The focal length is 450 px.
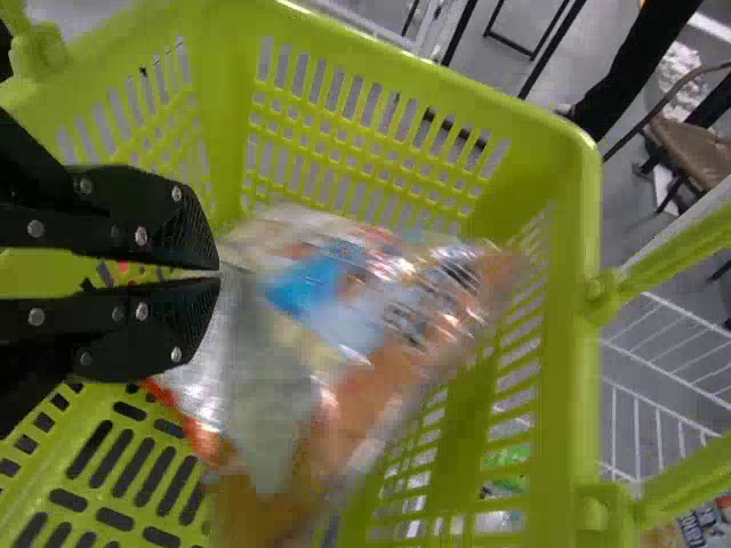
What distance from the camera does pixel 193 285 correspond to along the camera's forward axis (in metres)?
0.153

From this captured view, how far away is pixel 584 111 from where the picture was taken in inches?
78.93

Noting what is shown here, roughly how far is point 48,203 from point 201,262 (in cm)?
5.3

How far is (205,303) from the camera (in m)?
0.158

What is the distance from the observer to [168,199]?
5.37 inches

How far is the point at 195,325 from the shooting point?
15.3cm

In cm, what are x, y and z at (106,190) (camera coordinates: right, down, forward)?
(-6.7, -2.1, 11.4)

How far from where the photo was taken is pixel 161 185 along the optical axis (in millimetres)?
134

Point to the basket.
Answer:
(548,172)

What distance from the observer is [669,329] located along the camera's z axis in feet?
5.385

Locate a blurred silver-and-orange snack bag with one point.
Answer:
(343,331)

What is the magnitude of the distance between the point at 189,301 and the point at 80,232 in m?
0.047

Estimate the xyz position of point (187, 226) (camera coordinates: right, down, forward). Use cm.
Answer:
(-6.0, -1.5, 14.6)

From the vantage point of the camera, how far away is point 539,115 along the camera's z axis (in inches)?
9.83
